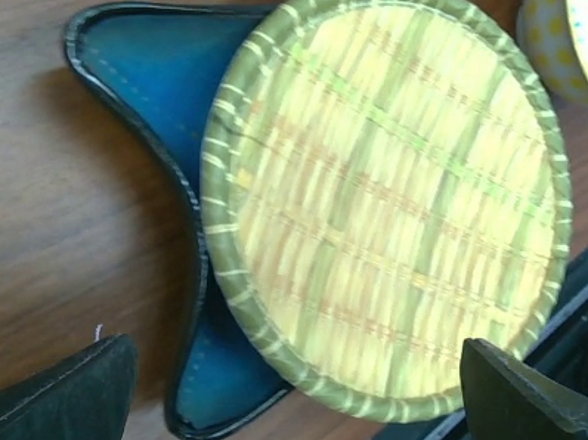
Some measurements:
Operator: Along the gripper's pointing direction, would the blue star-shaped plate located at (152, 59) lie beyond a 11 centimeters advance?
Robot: no
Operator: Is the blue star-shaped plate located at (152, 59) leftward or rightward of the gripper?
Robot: left
